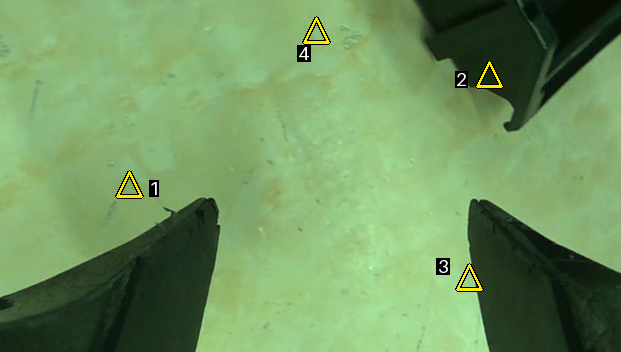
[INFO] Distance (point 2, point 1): 179 mm
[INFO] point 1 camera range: 229 mm
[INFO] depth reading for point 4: 250 mm
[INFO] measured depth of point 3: 281 mm
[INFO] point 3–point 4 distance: 159 mm
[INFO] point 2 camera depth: 246 mm
